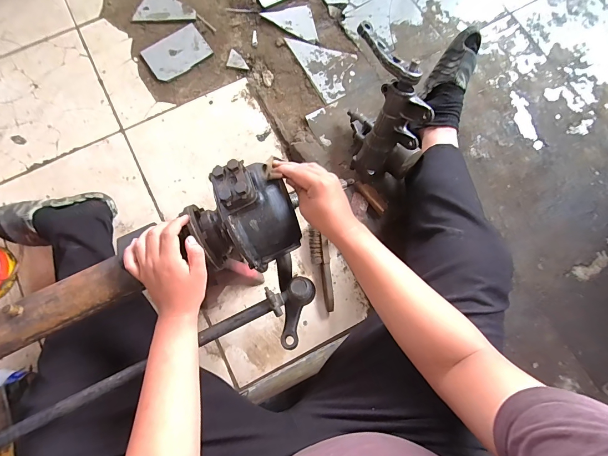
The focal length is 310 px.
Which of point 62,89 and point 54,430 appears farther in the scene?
point 62,89

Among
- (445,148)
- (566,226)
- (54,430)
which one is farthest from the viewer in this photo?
(566,226)

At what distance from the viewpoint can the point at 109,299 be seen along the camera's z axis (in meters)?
0.512

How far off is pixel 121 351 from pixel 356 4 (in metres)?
1.132

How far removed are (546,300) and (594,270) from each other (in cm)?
16.0

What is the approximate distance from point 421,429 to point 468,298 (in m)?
0.208

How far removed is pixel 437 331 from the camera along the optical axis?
42.3 cm

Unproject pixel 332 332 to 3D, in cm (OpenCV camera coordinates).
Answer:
(7.2, 26.8, 79.8)

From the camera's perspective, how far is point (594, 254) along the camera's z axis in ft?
2.754

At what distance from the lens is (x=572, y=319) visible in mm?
790

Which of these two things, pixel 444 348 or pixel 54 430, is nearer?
pixel 444 348

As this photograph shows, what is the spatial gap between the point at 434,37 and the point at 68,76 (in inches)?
44.05

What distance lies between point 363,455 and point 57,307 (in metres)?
0.496

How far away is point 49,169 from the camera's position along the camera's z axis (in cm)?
87.0

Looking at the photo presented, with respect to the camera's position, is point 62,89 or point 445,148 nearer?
point 445,148

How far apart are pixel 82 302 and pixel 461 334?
0.570m

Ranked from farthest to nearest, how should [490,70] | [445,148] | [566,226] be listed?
[490,70]
[566,226]
[445,148]

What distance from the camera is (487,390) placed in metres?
0.371

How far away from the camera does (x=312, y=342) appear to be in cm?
79.4

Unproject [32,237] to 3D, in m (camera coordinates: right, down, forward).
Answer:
(-0.670, 0.023, 0.763)

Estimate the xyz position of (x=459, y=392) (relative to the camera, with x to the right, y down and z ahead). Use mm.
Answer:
(199, 210, 395)

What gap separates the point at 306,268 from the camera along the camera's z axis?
83.8 centimetres

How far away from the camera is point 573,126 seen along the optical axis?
0.896m
